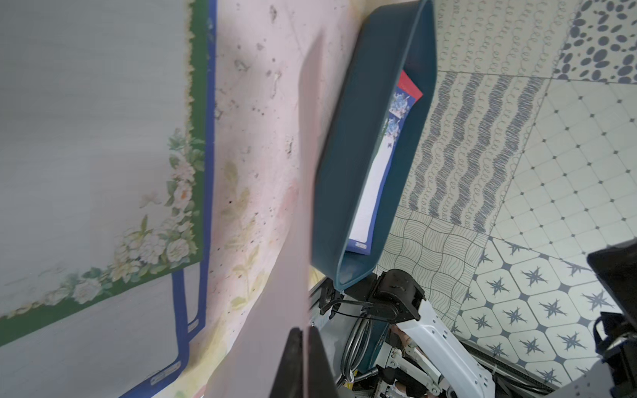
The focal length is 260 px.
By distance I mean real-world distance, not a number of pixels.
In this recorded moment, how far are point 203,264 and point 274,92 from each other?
0.15m

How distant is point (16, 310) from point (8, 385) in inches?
1.51

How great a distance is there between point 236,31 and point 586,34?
0.72 metres

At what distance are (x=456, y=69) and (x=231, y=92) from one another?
662 millimetres

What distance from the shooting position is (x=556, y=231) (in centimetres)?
61.6

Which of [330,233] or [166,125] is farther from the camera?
[330,233]

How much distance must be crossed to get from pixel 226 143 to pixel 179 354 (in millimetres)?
169

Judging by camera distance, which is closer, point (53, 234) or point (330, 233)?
point (53, 234)

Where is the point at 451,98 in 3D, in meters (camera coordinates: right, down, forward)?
(0.335, -0.240, 0.673)

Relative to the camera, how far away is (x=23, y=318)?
115 millimetres

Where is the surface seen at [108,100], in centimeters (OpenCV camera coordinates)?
(-10.3, -4.5, 12.0)

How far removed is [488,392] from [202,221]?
55.2cm

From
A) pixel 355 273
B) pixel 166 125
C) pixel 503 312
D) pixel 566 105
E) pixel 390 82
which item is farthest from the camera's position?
pixel 503 312

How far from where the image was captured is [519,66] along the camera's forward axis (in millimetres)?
596

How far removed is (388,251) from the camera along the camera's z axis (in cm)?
83.3

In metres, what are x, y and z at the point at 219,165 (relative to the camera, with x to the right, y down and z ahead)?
(-0.077, -0.024, 0.193)

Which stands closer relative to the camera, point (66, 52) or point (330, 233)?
point (66, 52)

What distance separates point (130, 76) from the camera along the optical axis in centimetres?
12.5

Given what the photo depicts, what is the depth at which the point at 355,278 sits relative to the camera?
0.41 metres

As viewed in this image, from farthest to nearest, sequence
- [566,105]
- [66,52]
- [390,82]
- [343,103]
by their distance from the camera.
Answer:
1. [566,105]
2. [343,103]
3. [390,82]
4. [66,52]

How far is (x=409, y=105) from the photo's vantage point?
494 mm

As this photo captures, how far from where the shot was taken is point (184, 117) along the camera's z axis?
0.15m

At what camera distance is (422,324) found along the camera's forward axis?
0.46 meters
